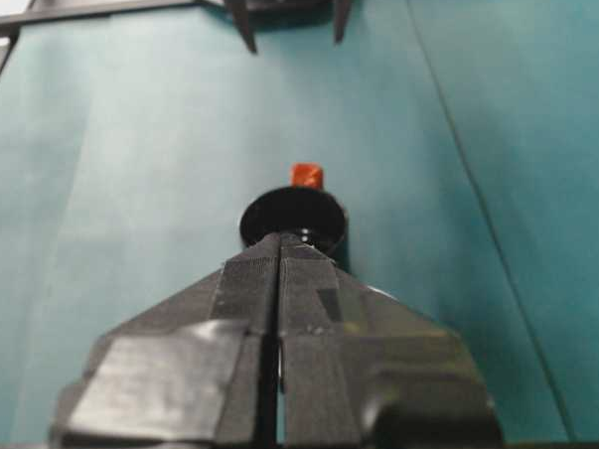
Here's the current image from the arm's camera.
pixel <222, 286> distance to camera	8.9 centimeters
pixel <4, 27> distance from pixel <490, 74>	61.7 centimeters
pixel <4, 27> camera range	82.1 centimeters
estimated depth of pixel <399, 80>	63.5 centimeters
